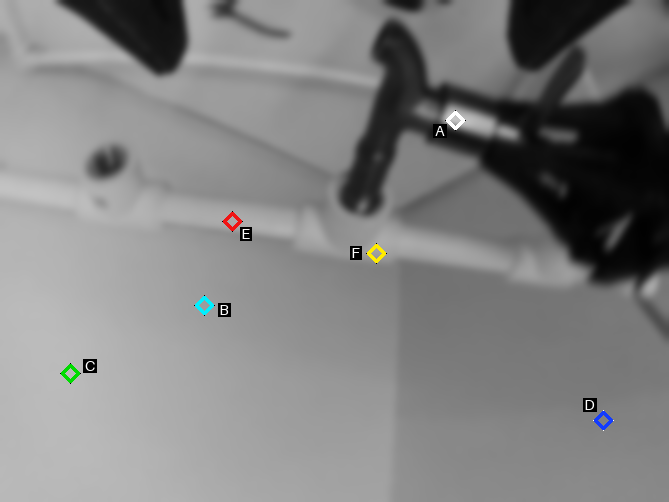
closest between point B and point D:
Point D.
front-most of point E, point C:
Point E.
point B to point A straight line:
21.7 inches.
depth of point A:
6.1 inches.
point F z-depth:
9.8 inches.
